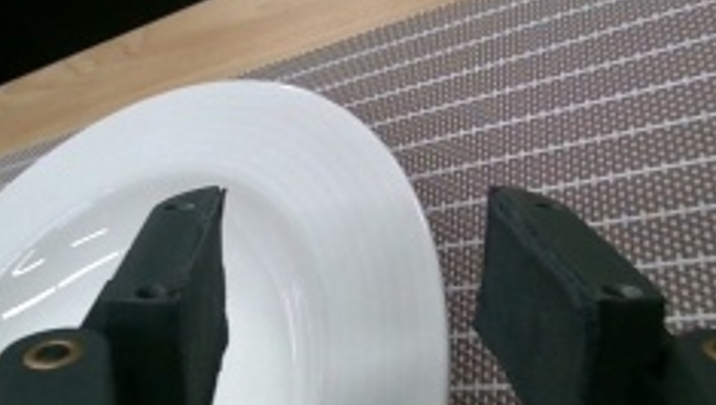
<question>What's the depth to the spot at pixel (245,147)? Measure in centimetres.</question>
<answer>The camera sees the spot at pixel (245,147) at a depth of 18.3 cm.</answer>
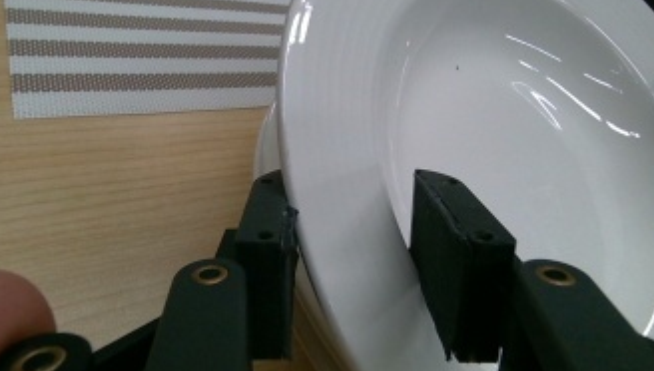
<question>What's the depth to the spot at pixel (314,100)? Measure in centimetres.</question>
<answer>The camera sees the spot at pixel (314,100) at a depth of 9.5 cm.</answer>
